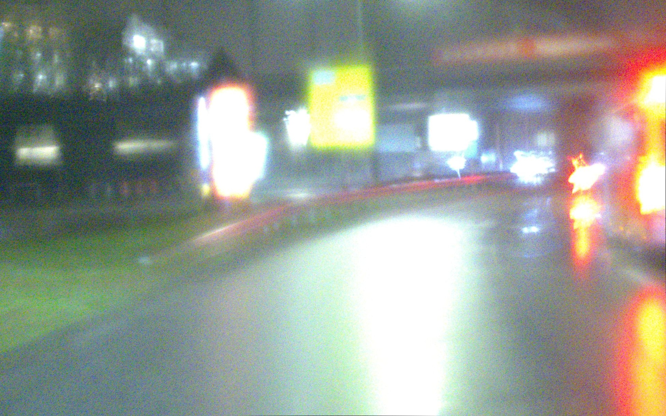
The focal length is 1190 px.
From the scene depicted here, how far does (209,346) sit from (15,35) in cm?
889

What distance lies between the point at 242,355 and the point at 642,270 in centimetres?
906

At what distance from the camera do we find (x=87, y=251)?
2077 cm

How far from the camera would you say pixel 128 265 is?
1743 cm

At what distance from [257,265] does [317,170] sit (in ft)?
89.8

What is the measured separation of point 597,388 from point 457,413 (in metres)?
1.54

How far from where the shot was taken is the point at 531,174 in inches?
2320

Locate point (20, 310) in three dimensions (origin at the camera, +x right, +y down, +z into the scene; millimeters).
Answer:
(-3116, 1070, 11950)

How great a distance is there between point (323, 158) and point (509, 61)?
18.6 metres

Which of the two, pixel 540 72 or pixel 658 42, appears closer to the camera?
pixel 658 42

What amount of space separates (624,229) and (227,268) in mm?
10435

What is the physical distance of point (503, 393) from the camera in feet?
26.9

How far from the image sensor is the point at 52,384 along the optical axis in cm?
846

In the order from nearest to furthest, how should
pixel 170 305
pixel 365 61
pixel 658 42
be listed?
pixel 170 305 → pixel 365 61 → pixel 658 42

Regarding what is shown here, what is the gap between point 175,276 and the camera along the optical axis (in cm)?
1581

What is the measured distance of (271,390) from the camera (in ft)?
27.2

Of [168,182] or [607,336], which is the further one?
[168,182]

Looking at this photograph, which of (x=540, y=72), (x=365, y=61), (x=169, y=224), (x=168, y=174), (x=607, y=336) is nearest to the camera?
(x=607, y=336)

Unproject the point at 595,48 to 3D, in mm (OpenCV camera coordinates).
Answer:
(13068, -7638, 58649)

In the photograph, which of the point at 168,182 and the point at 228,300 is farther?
the point at 168,182

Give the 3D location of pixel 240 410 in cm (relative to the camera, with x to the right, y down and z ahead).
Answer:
(-58, 132, 762)

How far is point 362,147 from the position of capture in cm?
4605

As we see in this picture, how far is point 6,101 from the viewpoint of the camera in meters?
17.5
